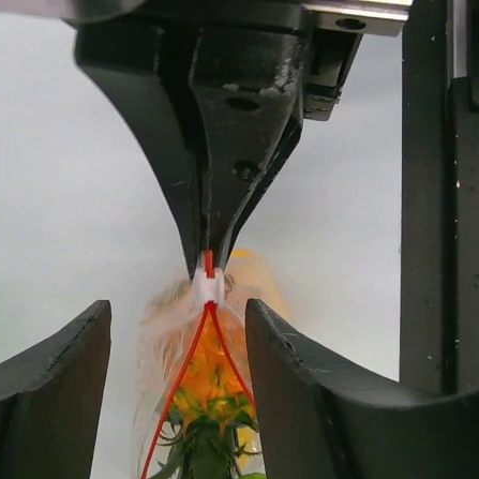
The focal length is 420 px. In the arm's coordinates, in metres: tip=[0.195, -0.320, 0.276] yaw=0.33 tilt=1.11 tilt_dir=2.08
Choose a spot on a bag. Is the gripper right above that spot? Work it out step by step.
Bag: at (196, 442)
Where the gripper would land: (202, 308)
Gap right in the picture ≈ -0.030 m
Gap up in the picture ≈ -0.078 m
Picture right, in the arm's axes = (cos(yaw), sin(yaw)) = (cos(0.33), sin(0.33)) = (0.946, 0.324)
Picture up, in the arm's axes = (-sin(yaw), cos(yaw)) = (-0.324, 0.946)
Move = gap right · picture right + gap up · picture up = -0.030 · (0.946, 0.324) + (-0.078) · (-0.324, 0.946) = (-0.003, -0.084) m
Goal = tip + move = (0.195, -0.320) + (-0.003, -0.084) = (0.192, -0.404) m
Distance to move = √((-0.003)² + (-0.084)²) = 0.084 m
Lined up (within 0.02 m)? 0.084 ≥ 0.02, so no
